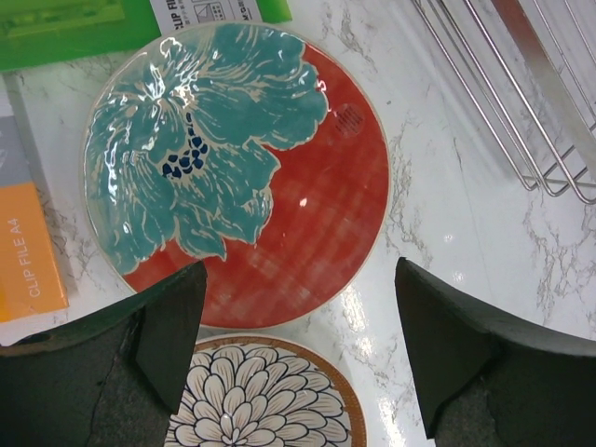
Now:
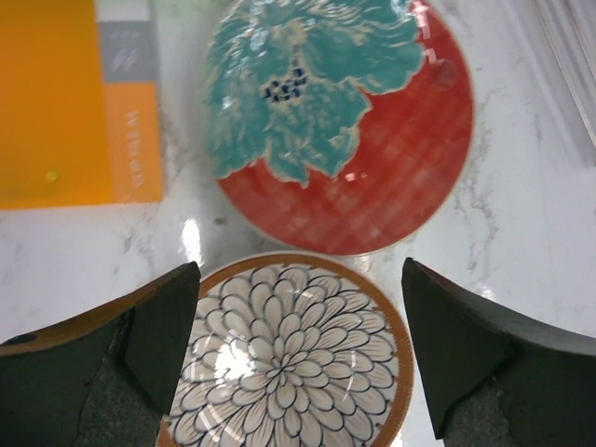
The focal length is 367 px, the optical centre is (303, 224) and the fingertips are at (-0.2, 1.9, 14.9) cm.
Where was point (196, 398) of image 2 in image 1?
out of view
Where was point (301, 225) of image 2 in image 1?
[225, 303]
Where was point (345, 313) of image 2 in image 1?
[288, 376]
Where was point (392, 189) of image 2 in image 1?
[316, 245]
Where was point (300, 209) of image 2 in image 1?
[222, 285]
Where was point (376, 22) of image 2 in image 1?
[271, 76]
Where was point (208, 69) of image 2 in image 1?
[91, 160]
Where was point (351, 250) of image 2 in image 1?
[282, 317]
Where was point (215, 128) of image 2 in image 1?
[112, 221]
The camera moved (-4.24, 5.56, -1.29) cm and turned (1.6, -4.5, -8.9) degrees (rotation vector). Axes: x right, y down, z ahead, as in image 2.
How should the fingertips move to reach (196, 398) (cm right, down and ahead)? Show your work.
Same point in image 1: out of view, so can't triangulate
Depth by eye ~ 29.1 cm
Right of the camera ~ -8.6 cm
Down from the camera ~ 13.9 cm
From the fingertips = (right, down, depth) - fingertips = (-8.6, 13.9, 29.1) - (-0.2, 1.9, 14.9) = (-8.4, 12.0, 14.2) cm
Between the fingers? no
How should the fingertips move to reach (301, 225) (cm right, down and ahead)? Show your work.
Same point in image 1: (225, 303)
Lens distortion: small
Without the rotation = (225, 303) rotated by (-1.6, 4.5, 8.9) degrees = (242, 302)
Disparity in y = 302 - 225 = 77 px
Pixels from centre = 302 - 224 = 78 px
Depth = (focal length * move down - pixels from centre * move ahead) / disparity = (367 * 5.56 - 78 * (-1.29)) / 77 = (2040.52 - (-100.62)) / 77 = 2141.14 / 77 = 27.8 cm
Right of the camera = (x - centre x) * depth / focal length = (301 - 303) * 27.8 / 367 = -0.2 cm
Down from the camera = (y - centre y) * depth / focal length = (225 - 224) * 27.8 / 367 = 0.1 cm
From the fingertips = (right, down, depth) - fingertips = (-0.2, 0.1, 27.8) - (-0.2, 1.9, 14.9) = (0.0, -1.8, 12.9) cm
Between the fingers? no
